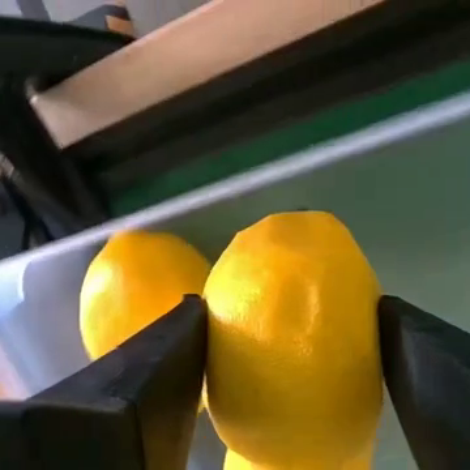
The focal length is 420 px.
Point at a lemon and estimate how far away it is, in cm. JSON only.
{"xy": [293, 289], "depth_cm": 9.1}
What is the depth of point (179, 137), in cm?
15.4
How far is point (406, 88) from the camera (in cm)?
13.0
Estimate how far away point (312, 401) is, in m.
0.087
